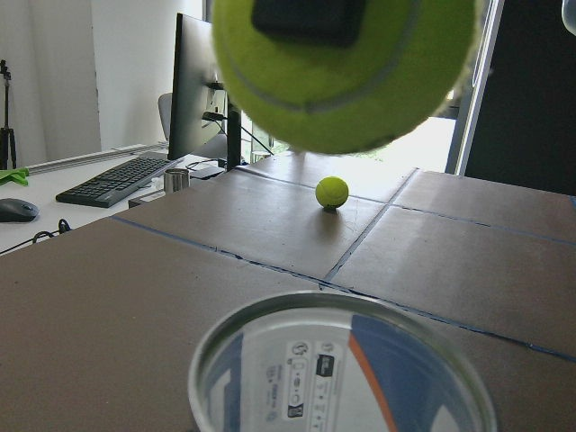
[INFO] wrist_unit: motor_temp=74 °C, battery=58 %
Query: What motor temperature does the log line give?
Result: The motor temperature in the log is 74 °C.
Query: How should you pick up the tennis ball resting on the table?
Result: Grip it gently around its sides.
Query: Can you tell me which is farther away, the spot at pixel column 99, row 310 or the ball @ column 342, row 72? Answer in a sentence.
Result: Of the spot at pixel column 99, row 310 and the ball @ column 342, row 72, the one sitting further away is the spot at pixel column 99, row 310.
Query: Can you estimate how far the ball @ column 342, row 72 is from the spot at pixel column 201, row 252 in metres? Answer in a sentence.
Result: Taking depth into account, the spot at pixel column 201, row 252 and the ball @ column 342, row 72 are 0.544 m apart.
Query: depth from camera for the spot at pixel column 21, row 411
Give it in metres. Answer in a sentence.
Result: From where the picture was taken, the spot at pixel column 21, row 411 is about 0.338 m away.
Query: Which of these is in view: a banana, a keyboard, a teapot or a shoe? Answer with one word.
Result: Keyboard
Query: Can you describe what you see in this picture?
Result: I see a brown tabletop marked with blue lines, with a round can lid up close, tennis balls, and a desk with a monitor, keyboard and mouse in the background.
